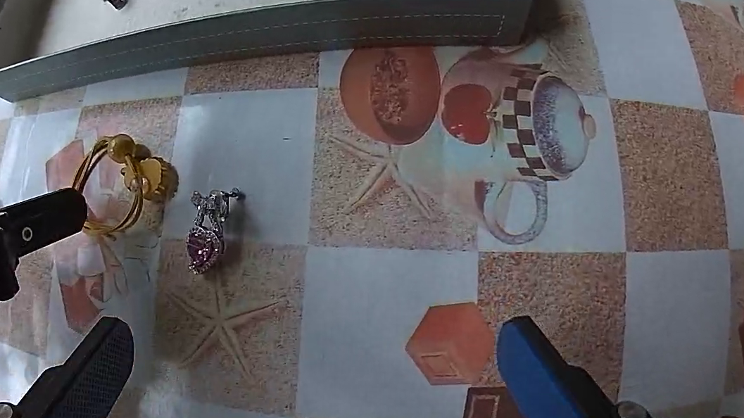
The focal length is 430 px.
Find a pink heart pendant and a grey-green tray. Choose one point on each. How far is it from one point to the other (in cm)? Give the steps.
Pink heart pendant: at (207, 234), depth ≈ 16.4 cm
Grey-green tray: at (255, 29), depth ≈ 16.3 cm
Difference across the image ≈ 8.3 cm
Depth difference = 16.4 - 16.3 = 0.1 cm
Total distance = √(difference across the image² + depth difference²) = √(8.3² + 0.1²) = 8.3 cm
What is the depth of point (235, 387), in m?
0.156
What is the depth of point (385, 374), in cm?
14.7
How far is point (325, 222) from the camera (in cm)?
16.4
